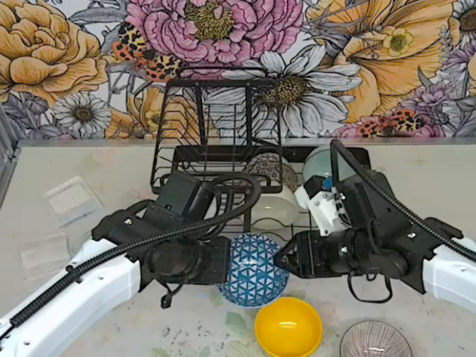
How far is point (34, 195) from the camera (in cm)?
112.9
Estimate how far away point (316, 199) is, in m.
0.790
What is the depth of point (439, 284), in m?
0.596
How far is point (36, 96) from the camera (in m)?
1.186
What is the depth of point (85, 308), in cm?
51.7
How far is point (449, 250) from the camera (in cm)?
58.1
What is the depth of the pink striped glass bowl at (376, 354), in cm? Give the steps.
Opposite edges: (339, 354), (413, 354)
Real size ≈ 11.9 cm
Apparent size = 413 − 339 = 74 px
Focal length ≈ 540 px
Depth = focal length × real size ÷ apparent size = 540 × 11.9 ÷ 74 = 86.8 cm
